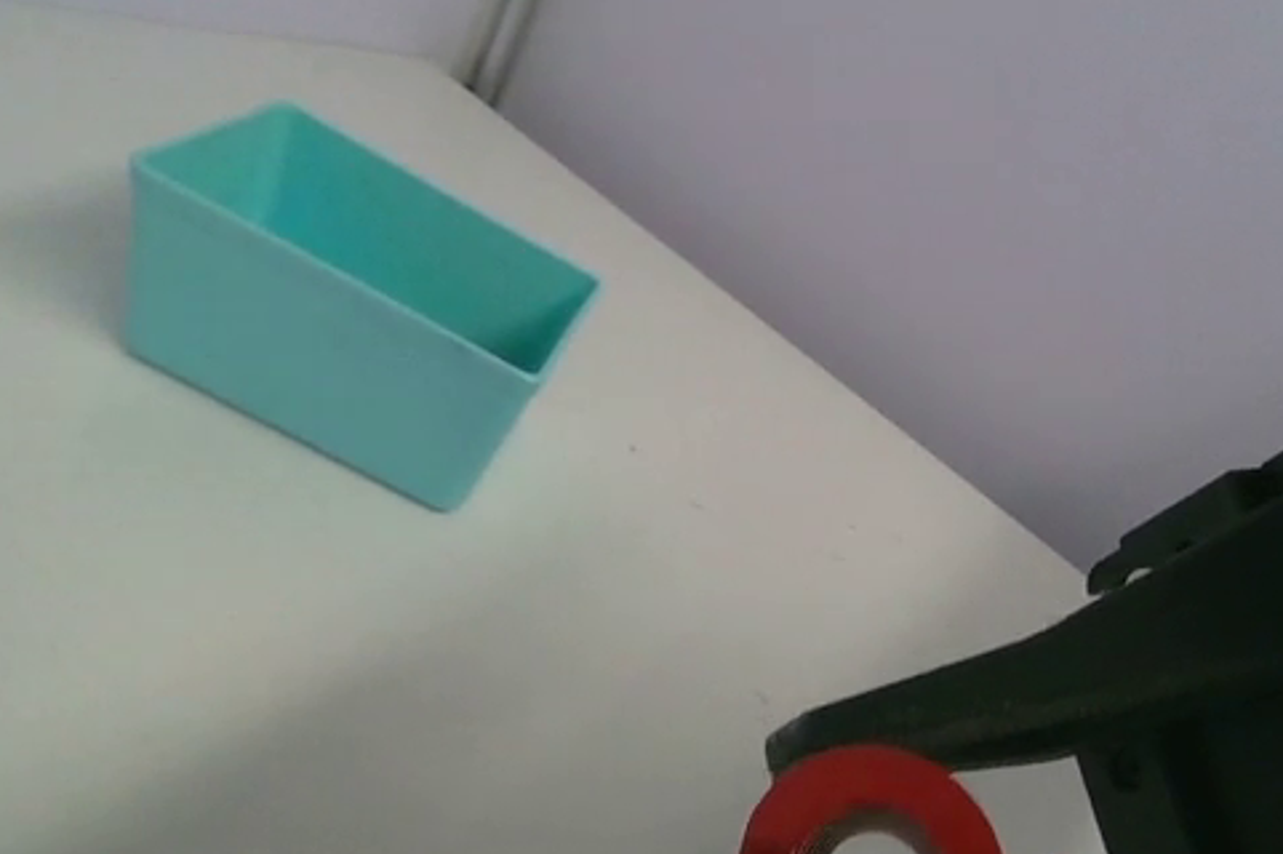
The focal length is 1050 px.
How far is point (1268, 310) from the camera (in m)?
0.622
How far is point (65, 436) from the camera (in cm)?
31.7
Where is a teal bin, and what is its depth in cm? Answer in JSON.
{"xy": [316, 286], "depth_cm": 33.4}
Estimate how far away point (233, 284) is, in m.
0.337
